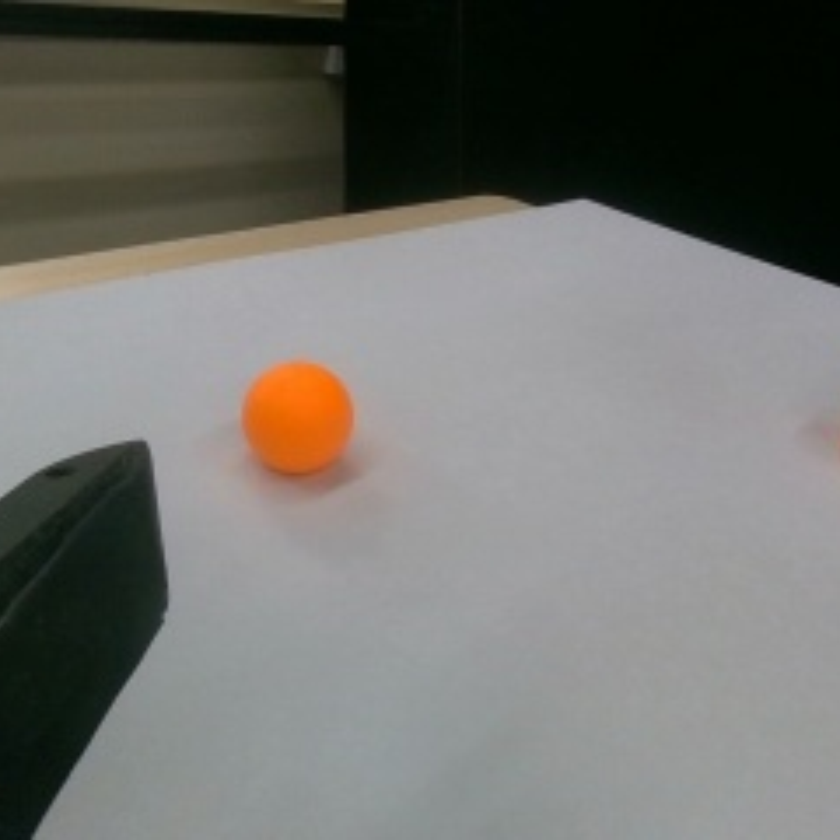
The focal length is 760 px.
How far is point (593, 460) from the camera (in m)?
0.312
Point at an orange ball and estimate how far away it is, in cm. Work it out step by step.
Pixel: (299, 404)
Opposite edges: (297, 362), (297, 474)
Span in the image = 474 - 362 = 112 px
Real span: about 4.0 cm
Distance = focal length * real span / span in the image = 760 * 4.0 / 112 = 27.1 cm
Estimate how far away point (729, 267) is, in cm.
55.1
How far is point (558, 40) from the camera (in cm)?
112.6
